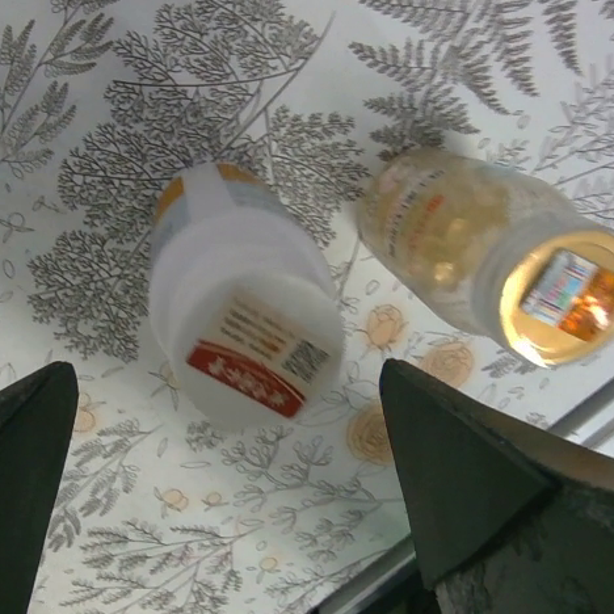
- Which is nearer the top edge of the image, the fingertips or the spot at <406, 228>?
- The spot at <406, 228> is nearer the top of the image than the fingertips.
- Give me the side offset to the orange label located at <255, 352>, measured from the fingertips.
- The side-to-side move that centers the gripper on the orange label located at <255, 352> is 0.6 centimeters to the right.
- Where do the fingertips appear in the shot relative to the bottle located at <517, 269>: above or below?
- In the shot, the fingertips are below the bottle located at <517, 269>.
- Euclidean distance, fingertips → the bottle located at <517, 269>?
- The bottle located at <517, 269> lies roughly 7.8 centimeters from the fingertips.
